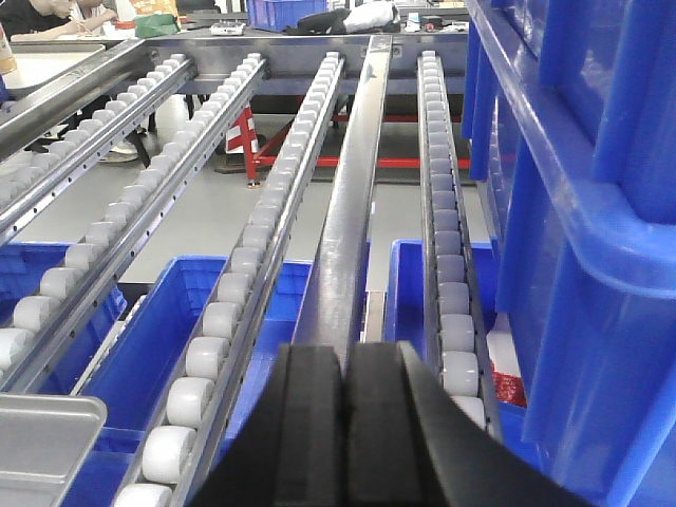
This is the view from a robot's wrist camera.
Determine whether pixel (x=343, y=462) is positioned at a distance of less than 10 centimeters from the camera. yes
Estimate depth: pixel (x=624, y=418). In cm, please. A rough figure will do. The camera is 20 centimeters from pixel (x=624, y=418).
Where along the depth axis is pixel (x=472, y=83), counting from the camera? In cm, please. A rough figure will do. I'd estimate 66 centimeters.
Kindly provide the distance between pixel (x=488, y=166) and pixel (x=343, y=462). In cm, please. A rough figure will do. 48 centimeters or so.
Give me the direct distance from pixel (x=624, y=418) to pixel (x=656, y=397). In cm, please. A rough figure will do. Straight line: 2 centimeters.
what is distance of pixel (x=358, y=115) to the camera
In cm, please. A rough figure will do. It's 76 centimeters away.
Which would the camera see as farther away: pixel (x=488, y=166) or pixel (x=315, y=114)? It would be pixel (x=315, y=114).
